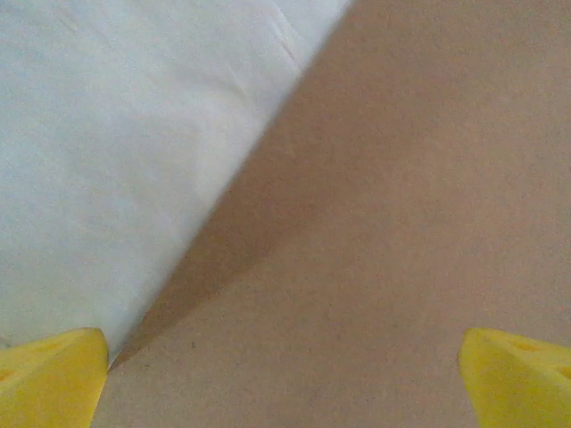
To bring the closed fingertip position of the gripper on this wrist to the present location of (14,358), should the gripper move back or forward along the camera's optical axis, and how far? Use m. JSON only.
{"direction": "back", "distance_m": 0.019}

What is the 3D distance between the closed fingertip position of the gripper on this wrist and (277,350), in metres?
0.019

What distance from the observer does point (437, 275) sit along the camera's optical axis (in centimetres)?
13.1

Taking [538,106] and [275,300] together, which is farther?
[538,106]

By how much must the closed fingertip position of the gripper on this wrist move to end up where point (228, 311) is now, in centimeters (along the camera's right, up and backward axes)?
(-1.6, 0.7, -1.0)

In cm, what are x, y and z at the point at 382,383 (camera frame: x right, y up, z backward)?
(3.8, -6.2, -12.9)

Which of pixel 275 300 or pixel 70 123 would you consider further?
pixel 275 300

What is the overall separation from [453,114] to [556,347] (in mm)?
79

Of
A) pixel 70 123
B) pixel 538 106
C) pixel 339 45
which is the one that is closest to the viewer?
pixel 70 123

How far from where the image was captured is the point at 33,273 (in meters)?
0.085

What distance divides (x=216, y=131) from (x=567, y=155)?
0.495 ft

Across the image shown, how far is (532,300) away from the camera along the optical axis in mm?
157

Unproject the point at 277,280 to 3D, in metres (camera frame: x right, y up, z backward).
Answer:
(-0.001, -0.020, -0.107)

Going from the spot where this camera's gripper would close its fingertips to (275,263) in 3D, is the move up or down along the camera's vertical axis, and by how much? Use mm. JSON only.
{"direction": "up", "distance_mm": 21}

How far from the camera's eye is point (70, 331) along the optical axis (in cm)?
8.7

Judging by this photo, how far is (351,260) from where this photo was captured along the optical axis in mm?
116

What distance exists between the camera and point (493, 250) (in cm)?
14.1

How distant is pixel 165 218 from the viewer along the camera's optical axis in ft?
0.310

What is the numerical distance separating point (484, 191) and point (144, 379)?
0.133 meters

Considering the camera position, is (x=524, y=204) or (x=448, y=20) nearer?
(x=448, y=20)

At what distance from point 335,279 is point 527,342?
5.3 cm

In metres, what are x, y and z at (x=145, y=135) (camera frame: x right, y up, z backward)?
(-0.034, 0.020, -0.090)

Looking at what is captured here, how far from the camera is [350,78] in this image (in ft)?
0.351

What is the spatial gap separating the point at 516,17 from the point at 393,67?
0.189 feet

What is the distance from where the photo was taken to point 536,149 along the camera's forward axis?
141 millimetres

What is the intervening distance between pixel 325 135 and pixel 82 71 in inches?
2.59

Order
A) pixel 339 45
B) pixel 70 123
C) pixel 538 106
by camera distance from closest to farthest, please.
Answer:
pixel 70 123
pixel 339 45
pixel 538 106
